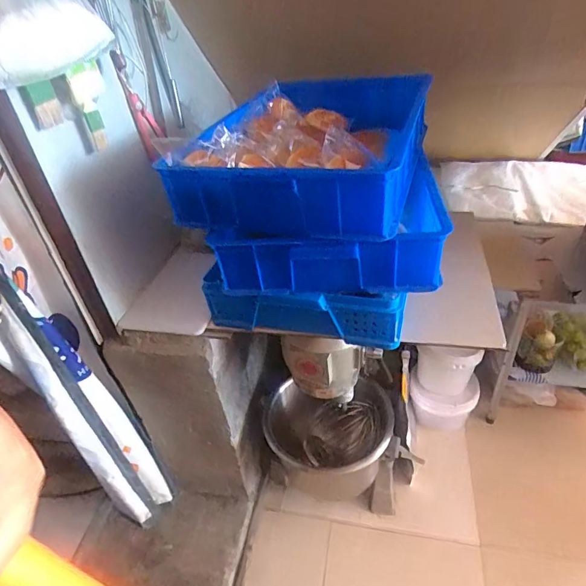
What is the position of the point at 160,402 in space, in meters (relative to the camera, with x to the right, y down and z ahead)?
(-0.333, 0.276, 1.052)

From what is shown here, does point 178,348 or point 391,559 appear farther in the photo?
point 391,559

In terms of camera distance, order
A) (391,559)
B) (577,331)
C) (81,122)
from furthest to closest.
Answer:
(577,331) > (391,559) > (81,122)

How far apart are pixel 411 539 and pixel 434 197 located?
1.022 m

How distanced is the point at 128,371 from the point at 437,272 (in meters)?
0.736

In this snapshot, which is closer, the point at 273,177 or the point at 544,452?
the point at 273,177

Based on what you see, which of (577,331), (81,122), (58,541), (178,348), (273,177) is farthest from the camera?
(577,331)

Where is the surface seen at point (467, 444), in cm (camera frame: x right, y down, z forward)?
(59.6, 51.6, 142.6)

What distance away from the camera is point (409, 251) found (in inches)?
25.94

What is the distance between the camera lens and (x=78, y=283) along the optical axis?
0.882 m

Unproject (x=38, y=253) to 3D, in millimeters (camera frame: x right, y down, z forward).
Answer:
(-518, -80, 850)

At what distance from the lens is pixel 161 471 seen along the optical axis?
1.218 m

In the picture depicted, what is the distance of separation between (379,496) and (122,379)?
82.7 cm

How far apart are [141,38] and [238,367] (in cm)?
85.0

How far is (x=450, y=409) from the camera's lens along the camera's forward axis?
1.403 meters

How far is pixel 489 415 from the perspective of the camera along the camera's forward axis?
146.7cm

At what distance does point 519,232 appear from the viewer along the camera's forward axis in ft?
4.797

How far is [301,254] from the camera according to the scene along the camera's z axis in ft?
2.294

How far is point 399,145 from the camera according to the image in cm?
86.1

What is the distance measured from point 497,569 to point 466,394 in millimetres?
490

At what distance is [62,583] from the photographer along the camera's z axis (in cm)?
21.1

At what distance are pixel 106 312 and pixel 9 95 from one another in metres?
0.436

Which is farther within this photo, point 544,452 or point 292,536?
point 544,452
